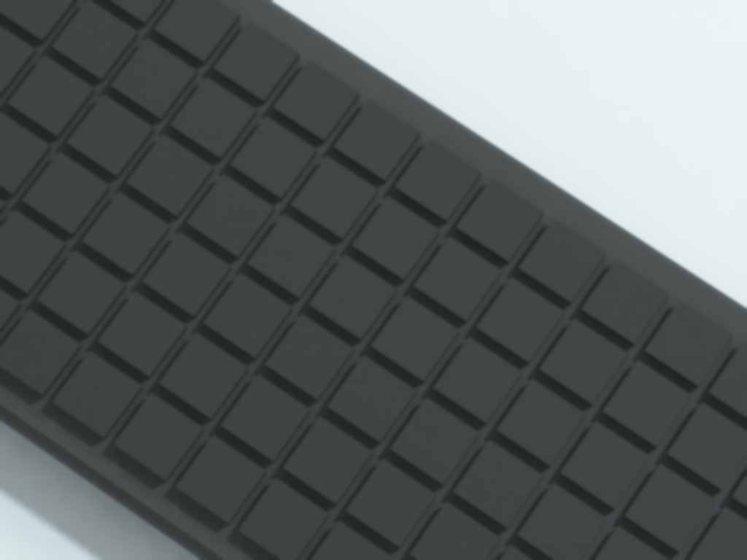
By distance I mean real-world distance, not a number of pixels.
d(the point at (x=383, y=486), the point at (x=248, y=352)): 5 cm
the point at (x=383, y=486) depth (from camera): 67 cm
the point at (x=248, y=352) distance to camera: 68 cm
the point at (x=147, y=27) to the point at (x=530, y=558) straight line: 17 cm
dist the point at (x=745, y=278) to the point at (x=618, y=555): 9 cm
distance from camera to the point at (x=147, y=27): 71 cm
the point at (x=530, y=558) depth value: 66 cm
